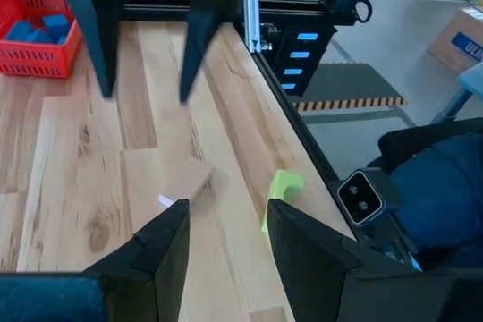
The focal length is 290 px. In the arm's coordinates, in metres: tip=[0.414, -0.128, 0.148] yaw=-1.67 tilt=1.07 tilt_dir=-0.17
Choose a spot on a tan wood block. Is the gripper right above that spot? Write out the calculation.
Tan wood block: pixel (187, 180)
Where the gripper would land: (193, 320)
Error right in the picture ~ -0.012 m
Error up in the picture ~ 0.127 m
Picture right, in the arm's axes = (cos(yaw), sin(yaw)) = (cos(-1.67), sin(-1.67)) = (-0.099, -0.995)
Picture up, in the arm's axes = (-sin(yaw), cos(yaw)) = (0.995, -0.099)
Move = error right * picture right + error up * picture up = -0.012 * (-0.099, -0.995) + 0.127 * (0.995, -0.099) = (0.128, -0.001) m
Goal = tip + move = (0.414, -0.128) + (0.128, -0.001) = (0.542, -0.129) m
Length of the move = sqrt(0.128**2 + (-0.001)**2) = 0.128 m
Lined up (within 0.02 m)? 0.128 >= 0.02, so no
